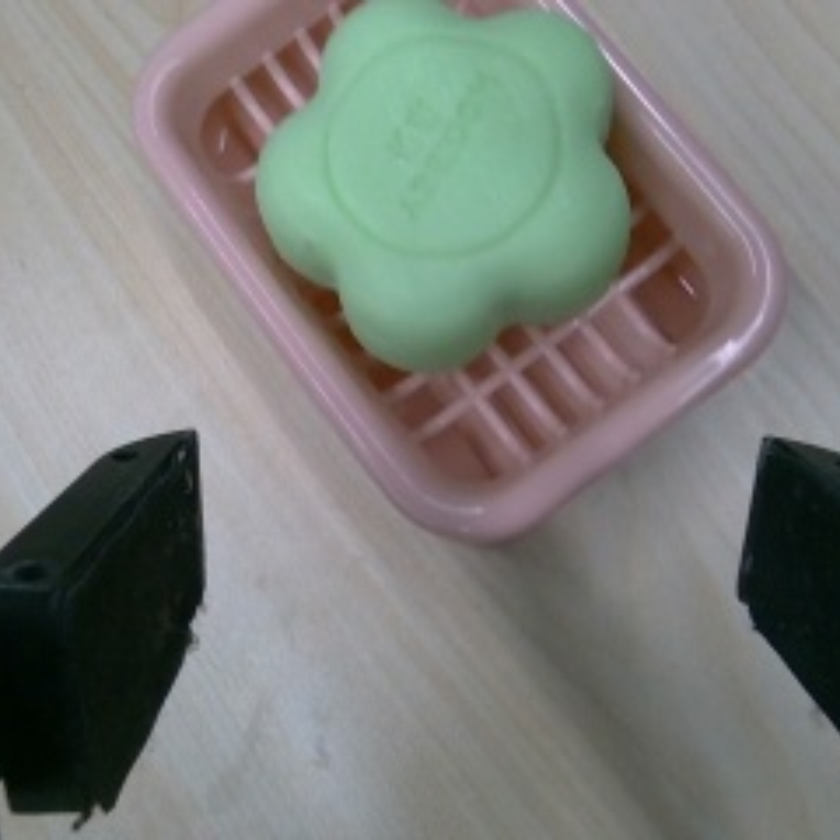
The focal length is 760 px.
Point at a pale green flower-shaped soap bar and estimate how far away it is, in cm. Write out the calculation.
Position in the image: (442, 190)
Edges: (257, 185), (621, 185)
Span in pixels = 621 − 257 = 364 px
True span ≈ 6.2 cm
Distance from the camera = focal length × true span ÷ span in pixels = 760 × 6.2 ÷ 364 = 12.9 cm
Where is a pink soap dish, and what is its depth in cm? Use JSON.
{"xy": [484, 439], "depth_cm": 15.0}
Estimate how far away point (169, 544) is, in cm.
8.3
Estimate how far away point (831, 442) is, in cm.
16.1
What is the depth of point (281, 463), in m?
0.175
